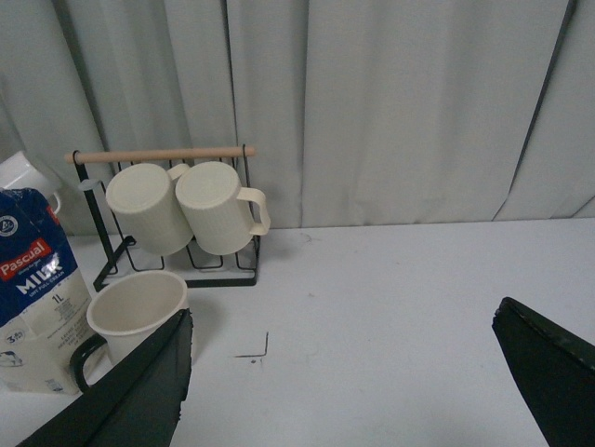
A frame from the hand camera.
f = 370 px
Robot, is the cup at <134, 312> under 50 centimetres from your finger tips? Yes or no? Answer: yes
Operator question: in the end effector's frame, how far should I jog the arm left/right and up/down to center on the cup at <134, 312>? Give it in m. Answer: left 0.190 metres; down 0.216 metres
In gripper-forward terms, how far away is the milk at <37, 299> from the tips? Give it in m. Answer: 0.167 metres
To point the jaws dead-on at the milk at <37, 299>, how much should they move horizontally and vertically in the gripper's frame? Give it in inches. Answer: left 9.2 inches; down 5.6 inches
